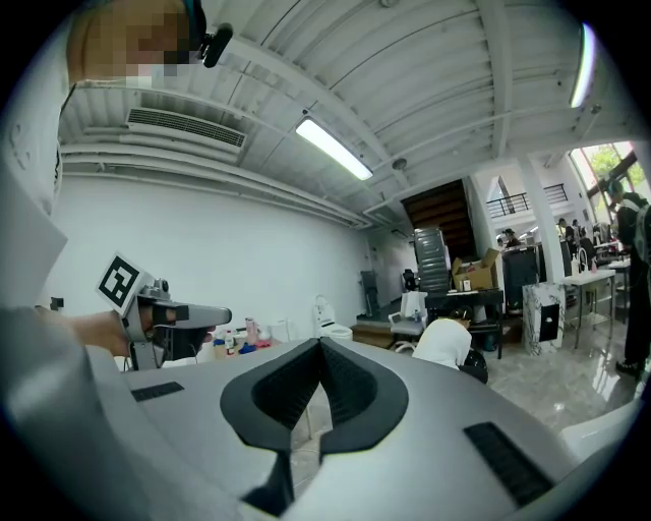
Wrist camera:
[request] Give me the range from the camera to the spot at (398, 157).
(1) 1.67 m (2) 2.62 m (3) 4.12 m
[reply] (1)
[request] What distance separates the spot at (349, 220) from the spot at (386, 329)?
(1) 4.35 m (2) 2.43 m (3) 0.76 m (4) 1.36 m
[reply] (2)
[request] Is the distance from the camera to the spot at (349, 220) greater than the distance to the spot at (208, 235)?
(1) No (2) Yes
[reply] (2)
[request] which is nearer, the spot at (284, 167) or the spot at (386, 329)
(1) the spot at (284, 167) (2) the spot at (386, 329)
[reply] (1)
